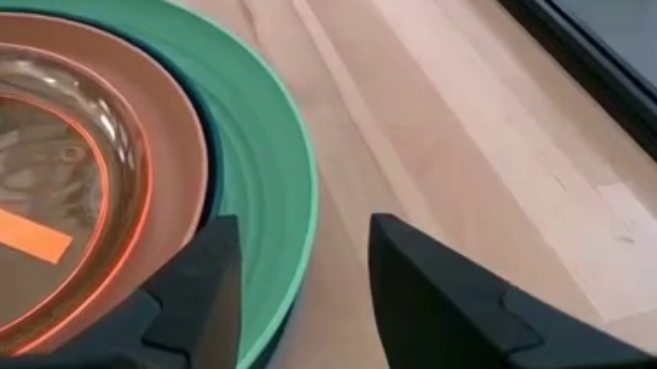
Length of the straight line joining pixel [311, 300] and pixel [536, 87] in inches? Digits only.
8.6
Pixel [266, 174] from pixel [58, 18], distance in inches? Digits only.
4.9
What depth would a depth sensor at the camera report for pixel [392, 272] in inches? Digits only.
3.7
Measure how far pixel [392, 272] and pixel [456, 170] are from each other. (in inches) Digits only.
8.6
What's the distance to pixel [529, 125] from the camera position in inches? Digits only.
13.5
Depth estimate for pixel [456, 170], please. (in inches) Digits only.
12.0
